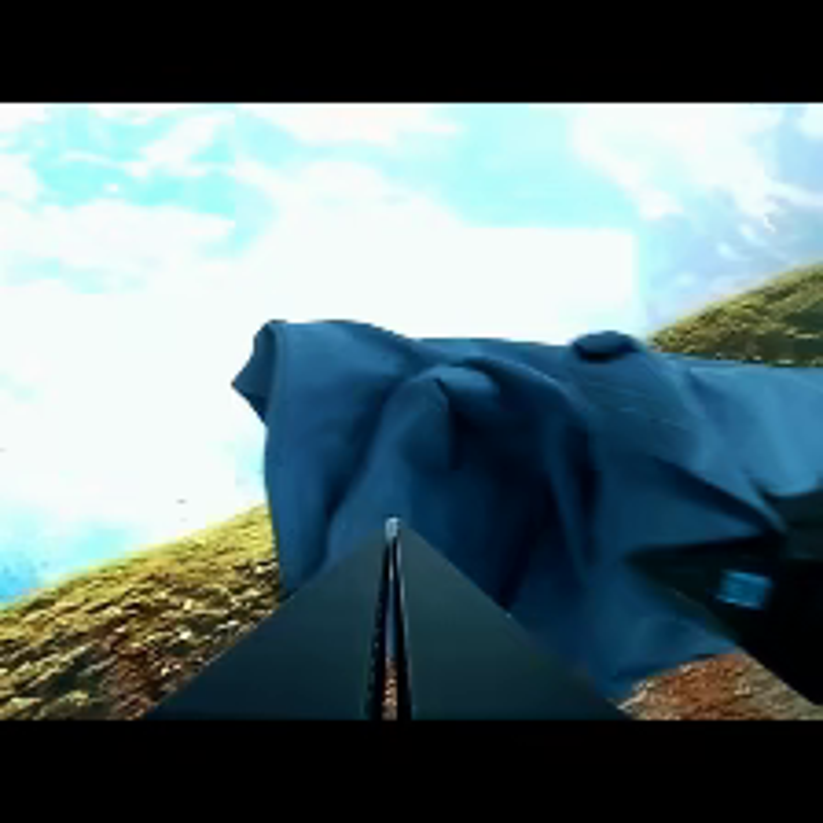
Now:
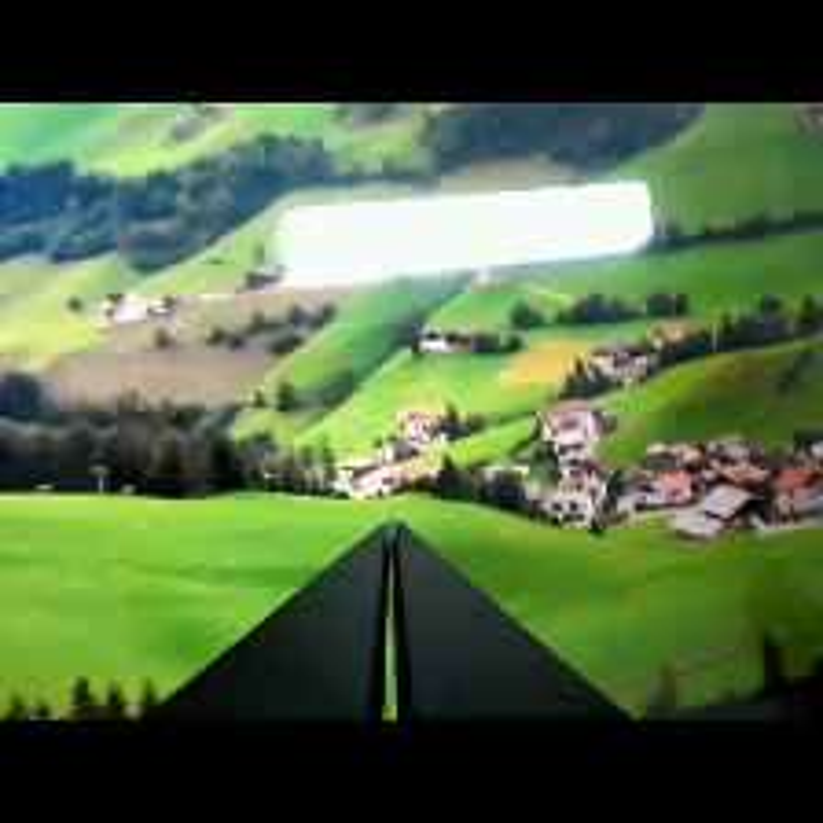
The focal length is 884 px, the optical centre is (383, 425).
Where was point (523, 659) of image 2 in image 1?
on the gripper
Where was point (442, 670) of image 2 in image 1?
on the gripper
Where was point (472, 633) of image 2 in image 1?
on the gripper
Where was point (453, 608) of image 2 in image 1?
on the gripper
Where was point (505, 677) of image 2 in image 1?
on the gripper
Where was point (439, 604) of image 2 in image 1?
on the gripper
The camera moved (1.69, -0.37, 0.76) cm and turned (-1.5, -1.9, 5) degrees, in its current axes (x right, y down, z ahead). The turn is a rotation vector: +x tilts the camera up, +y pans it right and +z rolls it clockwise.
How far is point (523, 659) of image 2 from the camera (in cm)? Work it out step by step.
Same point in image 1: it moves with the camera, so can't triangulate
Depth ≈ 11.8 cm
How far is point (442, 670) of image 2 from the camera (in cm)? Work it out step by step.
Same point in image 1: it moves with the camera, so can't triangulate
Depth ≈ 11.6 cm
